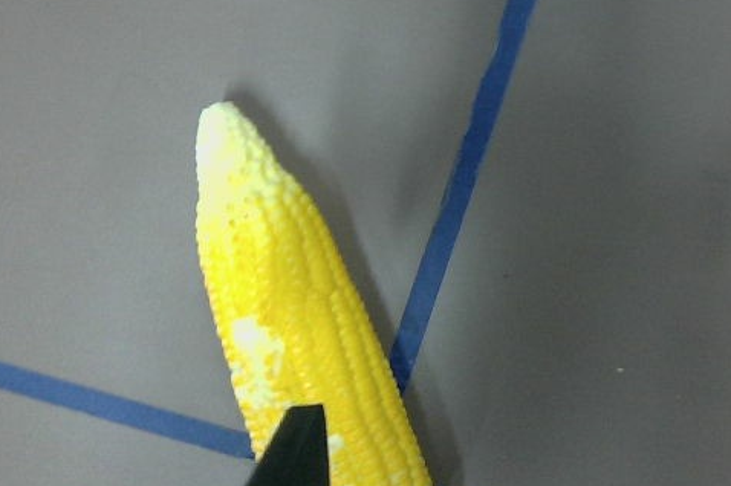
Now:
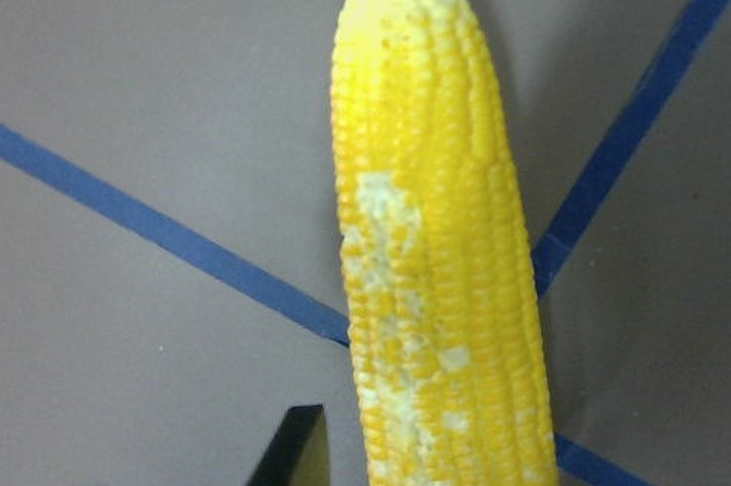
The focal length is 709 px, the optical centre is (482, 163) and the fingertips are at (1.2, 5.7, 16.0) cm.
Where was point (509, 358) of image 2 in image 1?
[376, 434]
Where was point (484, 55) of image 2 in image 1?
[311, 212]
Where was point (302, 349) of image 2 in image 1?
[221, 471]
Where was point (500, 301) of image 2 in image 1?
[360, 392]
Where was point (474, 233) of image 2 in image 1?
[328, 346]
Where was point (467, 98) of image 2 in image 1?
[301, 248]
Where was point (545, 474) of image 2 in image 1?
out of view
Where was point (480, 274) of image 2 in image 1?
[339, 375]
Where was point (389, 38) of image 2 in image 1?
[233, 219]
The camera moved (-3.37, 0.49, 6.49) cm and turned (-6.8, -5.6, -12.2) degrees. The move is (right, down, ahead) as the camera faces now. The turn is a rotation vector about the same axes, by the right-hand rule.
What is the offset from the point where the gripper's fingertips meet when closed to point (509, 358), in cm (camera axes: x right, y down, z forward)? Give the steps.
Same point in image 1: (376, 434)
Lens distortion: small
Corrected for the turn = (376, 434) rotated by (6.8, 5.6, 12.2) degrees = (405, 319)
Disparity in x = 405 - 509 = -104 px
Pixels from centre = 405 - 482 = -77 px
Depth = (focal length * move right - pixels from centre * move ahead) / disparity = (709 * (-3.37) - (-77) * 6.49) / (-104) = (-2389.33 - (-499.73)) / (-104) = -1889.6 / (-104) = 18.2 cm
Right of the camera = (x - centre x) * depth / focal length = (509 - 482) * 18.2 / 709 = 0.7 cm
Down from the camera = (y - centre y) * depth / focal length = (358 - 163) * 18.2 / 709 = 5.0 cm
From the fingertips = (right, down, depth) - fingertips = (0.7, 5.0, 18.2) - (1.2, 5.7, 16.0) = (-0.5, -0.7, 2.2) cm
If I closed now, would that point be between the fingertips? no
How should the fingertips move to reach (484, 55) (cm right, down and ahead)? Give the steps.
Same point in image 1: (311, 212)
Lens distortion: small
Corrected for the turn = (311, 212) rotated by (6.8, 5.6, 12.2) degrees = (385, 99)
Disparity in x = 385 - 484 = -99 px
Pixels from centre = 385 - 482 = -97 px
Depth = (focal length * move right - pixels from centre * move ahead) / disparity = (709 * (-3.37) - (-97) * 6.49) / (-99) = (-2389.33 - (-629.53)) / (-99) = -1759.8 / (-99) = 17.8 cm
Right of the camera = (x - centre x) * depth / focal length = (484 - 482) * 17.8 / 709 = 0.1 cm
Down from the camera = (y - centre y) * depth / focal length = (55 - 163) * 17.8 / 709 = -2.7 cm
From the fingertips = (right, down, depth) - fingertips = (0.1, -2.7, 17.8) - (1.2, 5.7, 16.0) = (-1.1, -8.4, 1.8) cm
If I closed now, would that point be between the fingertips? no
